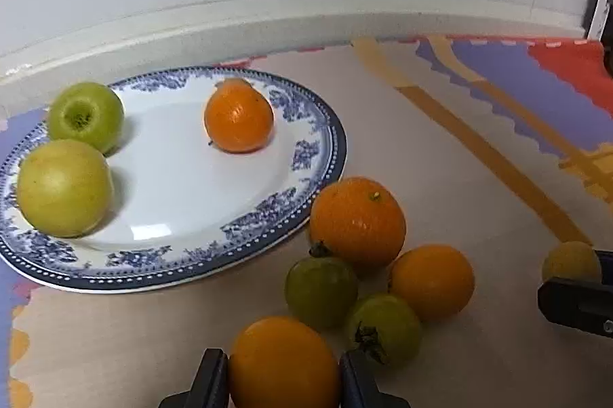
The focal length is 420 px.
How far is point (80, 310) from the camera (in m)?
0.170
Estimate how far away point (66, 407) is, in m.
0.139
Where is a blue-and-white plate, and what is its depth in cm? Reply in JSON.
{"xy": [316, 114], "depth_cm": 25.2}
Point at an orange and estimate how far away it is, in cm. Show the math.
Location: (239, 116)
Edge pixels: (219, 149), (257, 90)
Span in the image = √((257 − 219)² + (149 − 90)²) = 70 px
Real span ≈ 4.0 cm
Depth = focal length × real span ÷ span in the image = 420 × 4.0 ÷ 70 = 24.0 cm
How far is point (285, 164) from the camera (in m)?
0.227
